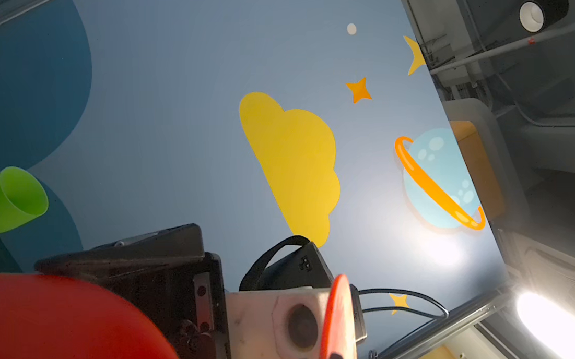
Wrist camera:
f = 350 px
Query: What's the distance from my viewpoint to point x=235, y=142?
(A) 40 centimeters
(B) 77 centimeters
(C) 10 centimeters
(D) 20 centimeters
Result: (B)
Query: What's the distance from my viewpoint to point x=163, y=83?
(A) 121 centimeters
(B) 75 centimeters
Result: (B)
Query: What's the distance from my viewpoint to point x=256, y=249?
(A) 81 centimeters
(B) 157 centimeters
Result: (A)
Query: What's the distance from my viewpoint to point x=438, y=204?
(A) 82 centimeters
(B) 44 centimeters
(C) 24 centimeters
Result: (A)
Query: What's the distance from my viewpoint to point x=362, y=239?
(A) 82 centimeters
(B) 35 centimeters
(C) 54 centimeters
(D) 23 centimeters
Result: (A)
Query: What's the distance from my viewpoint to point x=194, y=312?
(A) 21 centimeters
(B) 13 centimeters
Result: (A)
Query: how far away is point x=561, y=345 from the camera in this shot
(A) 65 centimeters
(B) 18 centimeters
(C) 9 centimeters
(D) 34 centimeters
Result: (A)
